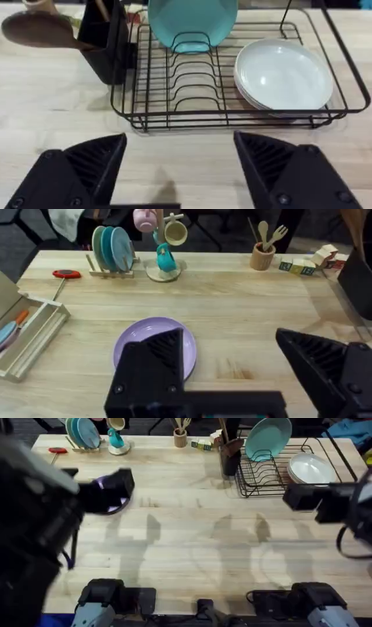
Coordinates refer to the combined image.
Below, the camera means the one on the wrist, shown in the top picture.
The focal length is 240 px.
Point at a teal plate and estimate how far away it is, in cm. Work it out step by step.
Pixel: (190, 20)
Endpoints: (150, 27), (233, 27)
Size in pixels = 233 - 150 = 83 px
Actual size ≈ 17.0 cm
Distance = focal length · actual size / size in pixels = 240 · 17.0 / 83 = 49.2 cm
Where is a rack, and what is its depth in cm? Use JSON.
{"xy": [226, 98], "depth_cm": 47.6}
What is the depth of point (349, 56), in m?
0.413
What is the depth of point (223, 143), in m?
0.434
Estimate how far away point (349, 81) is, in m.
0.502
